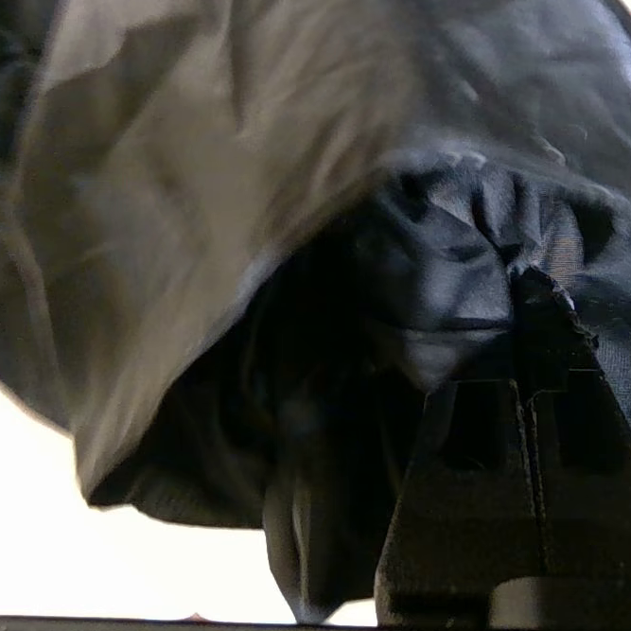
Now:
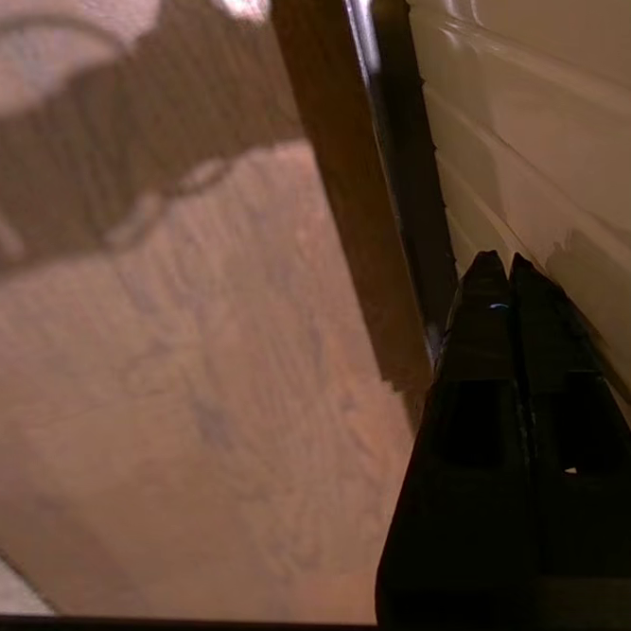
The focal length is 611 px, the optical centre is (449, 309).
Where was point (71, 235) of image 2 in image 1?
out of view
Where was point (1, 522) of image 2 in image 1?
out of view
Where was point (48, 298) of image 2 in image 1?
out of view
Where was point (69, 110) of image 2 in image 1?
out of view
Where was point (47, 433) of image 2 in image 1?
out of view
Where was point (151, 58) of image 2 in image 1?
out of view
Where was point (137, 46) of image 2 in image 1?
out of view
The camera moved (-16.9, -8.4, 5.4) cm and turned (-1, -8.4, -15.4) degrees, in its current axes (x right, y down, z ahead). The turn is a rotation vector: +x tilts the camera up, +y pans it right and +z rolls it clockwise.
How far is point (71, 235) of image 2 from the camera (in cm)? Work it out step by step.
Match in image 1: out of view, so can't triangulate
Depth by eye ≈ 44.3 cm
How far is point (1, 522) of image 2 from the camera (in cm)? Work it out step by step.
Match in image 1: out of view, so can't triangulate
Depth by eye ≈ 54.1 cm
